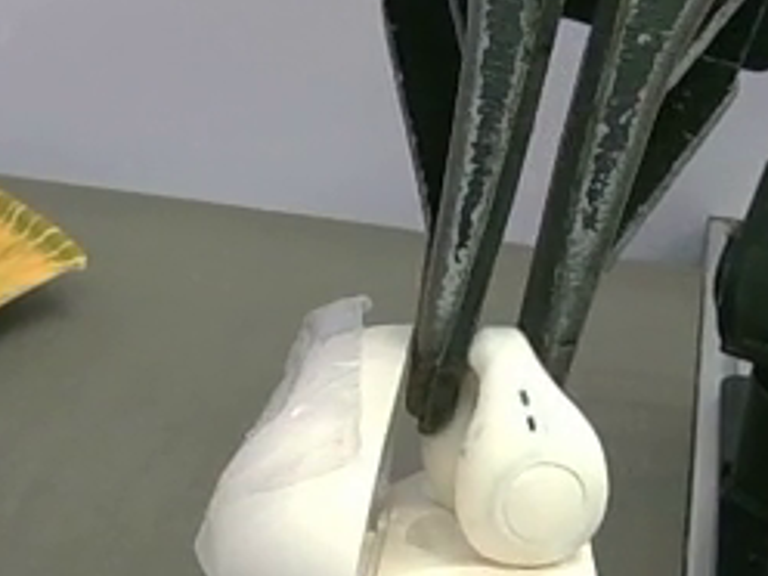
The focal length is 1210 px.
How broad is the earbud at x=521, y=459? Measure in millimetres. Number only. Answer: 16
